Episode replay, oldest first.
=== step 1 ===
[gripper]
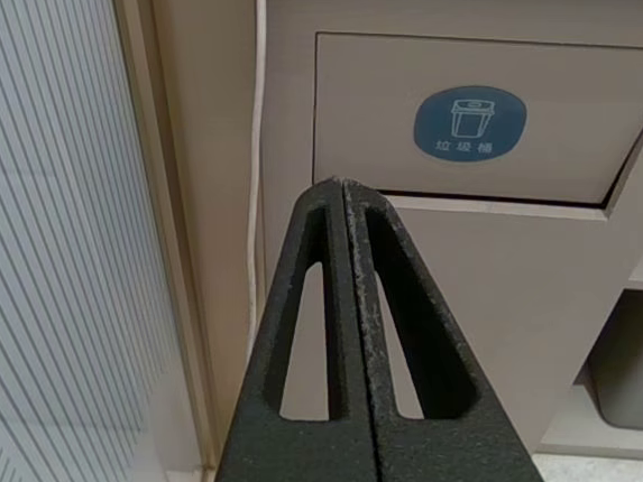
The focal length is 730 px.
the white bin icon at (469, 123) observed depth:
0.692 meters
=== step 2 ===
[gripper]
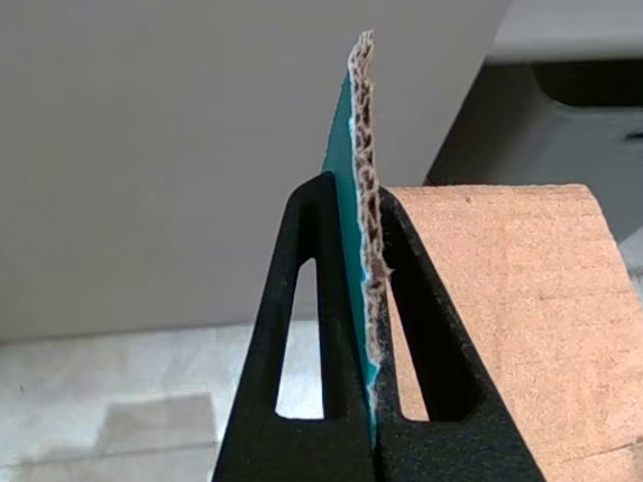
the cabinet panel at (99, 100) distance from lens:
0.428 meters
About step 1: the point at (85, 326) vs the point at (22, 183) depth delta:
0.114 meters
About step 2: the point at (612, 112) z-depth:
0.610 meters
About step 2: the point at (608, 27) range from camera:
0.497 meters
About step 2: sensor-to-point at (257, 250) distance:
0.649 meters
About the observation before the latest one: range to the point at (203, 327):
0.856 meters
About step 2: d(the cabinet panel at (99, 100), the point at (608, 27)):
0.336 meters
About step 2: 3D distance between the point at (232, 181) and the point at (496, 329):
0.418 meters
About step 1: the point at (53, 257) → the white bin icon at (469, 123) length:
0.421 meters
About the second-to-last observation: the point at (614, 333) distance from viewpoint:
1.127 meters
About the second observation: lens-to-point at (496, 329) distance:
0.135 meters
